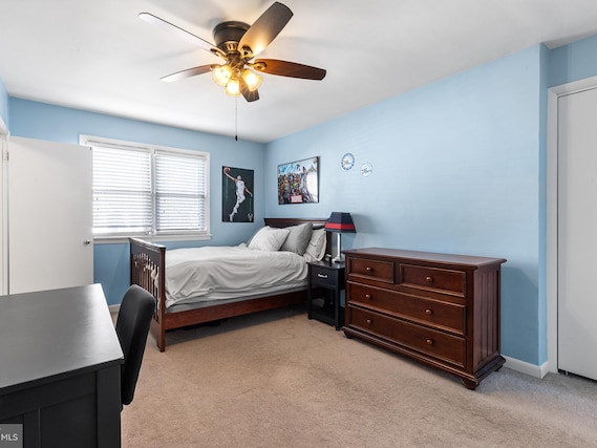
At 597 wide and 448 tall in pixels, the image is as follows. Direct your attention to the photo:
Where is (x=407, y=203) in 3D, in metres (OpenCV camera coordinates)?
(1.09, -0.21, 3.20)

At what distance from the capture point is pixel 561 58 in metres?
2.42

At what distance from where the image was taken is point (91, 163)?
3.42 m

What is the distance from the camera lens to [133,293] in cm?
150

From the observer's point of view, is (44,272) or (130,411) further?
(44,272)

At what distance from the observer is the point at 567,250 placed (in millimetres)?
2457

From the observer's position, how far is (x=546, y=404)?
206cm

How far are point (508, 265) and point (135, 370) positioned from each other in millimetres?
2668

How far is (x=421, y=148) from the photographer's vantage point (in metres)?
3.09

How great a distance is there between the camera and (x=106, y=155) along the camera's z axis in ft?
12.4

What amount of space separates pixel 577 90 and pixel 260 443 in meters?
3.19

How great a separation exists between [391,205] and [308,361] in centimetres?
178

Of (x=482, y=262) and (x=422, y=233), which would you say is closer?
(x=482, y=262)

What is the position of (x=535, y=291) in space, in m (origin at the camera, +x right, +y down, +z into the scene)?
(1.77, 0.50, 2.41)

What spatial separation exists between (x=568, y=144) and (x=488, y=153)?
1.66 feet

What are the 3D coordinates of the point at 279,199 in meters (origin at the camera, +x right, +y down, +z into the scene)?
(-0.30, -0.38, 4.86)

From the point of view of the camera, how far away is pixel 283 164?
4.81 metres

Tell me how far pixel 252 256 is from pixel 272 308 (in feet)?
2.56

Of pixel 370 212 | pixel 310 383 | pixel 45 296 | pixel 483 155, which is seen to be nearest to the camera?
pixel 45 296

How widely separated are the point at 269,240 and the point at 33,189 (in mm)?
2626

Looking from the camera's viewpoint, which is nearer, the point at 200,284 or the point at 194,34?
the point at 194,34

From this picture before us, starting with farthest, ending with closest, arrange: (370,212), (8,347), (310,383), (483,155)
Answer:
(370,212)
(483,155)
(310,383)
(8,347)

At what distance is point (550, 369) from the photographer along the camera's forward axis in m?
2.51
